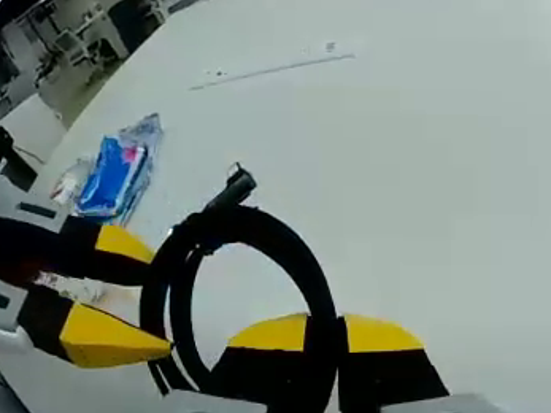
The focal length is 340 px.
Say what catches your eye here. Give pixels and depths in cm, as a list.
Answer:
- long white power strip (273, 65): 47.6 cm
- blue plastic packet (111, 173): 42.9 cm

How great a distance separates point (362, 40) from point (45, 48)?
5865mm

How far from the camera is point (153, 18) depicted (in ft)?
10.204

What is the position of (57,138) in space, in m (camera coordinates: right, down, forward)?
(-1.505, -0.396, 1.907)

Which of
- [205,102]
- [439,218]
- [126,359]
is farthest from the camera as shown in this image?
[205,102]

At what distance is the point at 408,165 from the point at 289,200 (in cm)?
11.2

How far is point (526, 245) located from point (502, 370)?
0.092 m

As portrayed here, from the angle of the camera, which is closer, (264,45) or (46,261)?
(46,261)

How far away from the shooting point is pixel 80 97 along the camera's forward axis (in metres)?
3.851

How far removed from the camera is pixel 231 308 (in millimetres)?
268

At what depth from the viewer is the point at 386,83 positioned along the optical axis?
0.349 meters

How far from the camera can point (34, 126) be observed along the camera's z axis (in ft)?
5.702

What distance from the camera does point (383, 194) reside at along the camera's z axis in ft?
0.883

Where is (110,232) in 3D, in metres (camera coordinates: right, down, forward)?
(-0.086, 0.016, 0.159)

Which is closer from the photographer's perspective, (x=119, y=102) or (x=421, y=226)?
(x=421, y=226)

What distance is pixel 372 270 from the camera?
0.774 ft

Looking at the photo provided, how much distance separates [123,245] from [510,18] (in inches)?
20.46

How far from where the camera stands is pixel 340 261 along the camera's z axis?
9.92 inches
